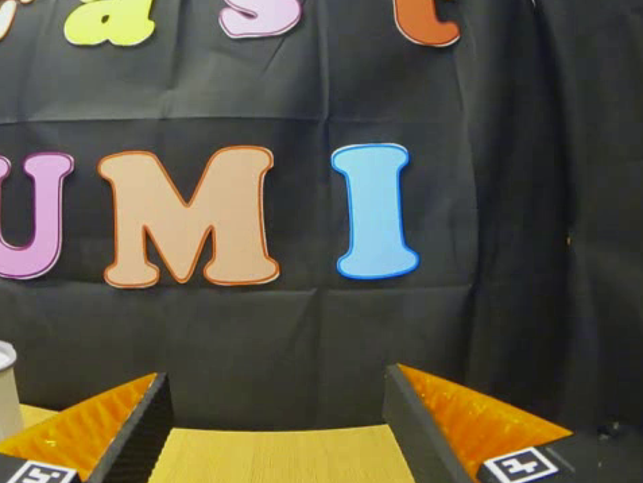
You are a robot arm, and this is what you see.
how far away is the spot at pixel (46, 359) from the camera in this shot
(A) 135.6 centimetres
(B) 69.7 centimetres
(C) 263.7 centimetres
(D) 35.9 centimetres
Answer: (B)
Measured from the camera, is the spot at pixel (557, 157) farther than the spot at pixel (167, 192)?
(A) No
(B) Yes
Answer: (B)
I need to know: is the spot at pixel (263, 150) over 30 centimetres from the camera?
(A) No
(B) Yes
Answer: (B)
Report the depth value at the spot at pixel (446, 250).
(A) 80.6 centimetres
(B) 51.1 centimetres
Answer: (A)
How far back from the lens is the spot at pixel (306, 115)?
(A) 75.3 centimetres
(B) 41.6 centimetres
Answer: (A)
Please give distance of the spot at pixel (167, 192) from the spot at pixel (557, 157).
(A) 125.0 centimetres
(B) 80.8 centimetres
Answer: (B)
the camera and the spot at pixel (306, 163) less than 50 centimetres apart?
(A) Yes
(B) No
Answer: (B)
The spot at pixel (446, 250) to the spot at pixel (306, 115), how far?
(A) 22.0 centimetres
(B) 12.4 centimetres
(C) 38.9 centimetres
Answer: (C)
